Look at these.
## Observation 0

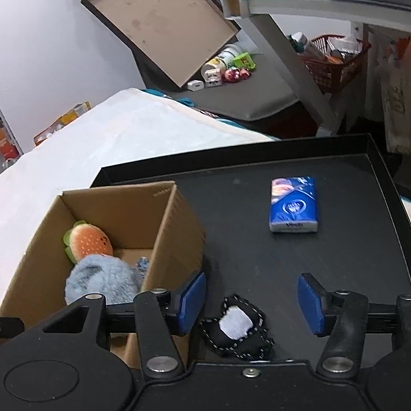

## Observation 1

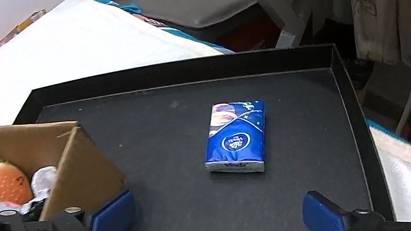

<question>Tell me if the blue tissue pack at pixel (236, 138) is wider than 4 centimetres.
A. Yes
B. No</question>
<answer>A</answer>
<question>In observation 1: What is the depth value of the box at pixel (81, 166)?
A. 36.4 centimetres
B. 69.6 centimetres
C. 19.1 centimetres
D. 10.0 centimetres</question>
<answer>C</answer>
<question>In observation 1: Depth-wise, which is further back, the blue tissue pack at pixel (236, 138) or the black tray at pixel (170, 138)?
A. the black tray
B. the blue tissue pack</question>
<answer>A</answer>
